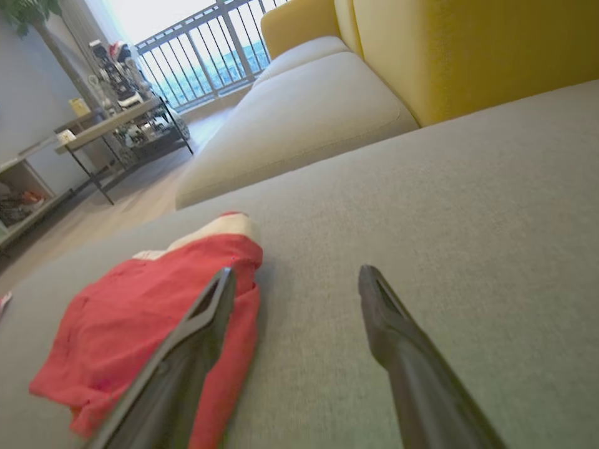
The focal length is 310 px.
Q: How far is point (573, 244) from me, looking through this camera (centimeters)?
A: I'd estimate 18.5 centimeters.
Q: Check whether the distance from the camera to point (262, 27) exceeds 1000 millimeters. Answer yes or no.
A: yes
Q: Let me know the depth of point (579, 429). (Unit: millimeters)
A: 124 millimeters or so.
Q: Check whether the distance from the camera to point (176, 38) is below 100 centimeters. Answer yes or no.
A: no
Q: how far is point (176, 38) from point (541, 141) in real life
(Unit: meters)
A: 3.761 meters or so.
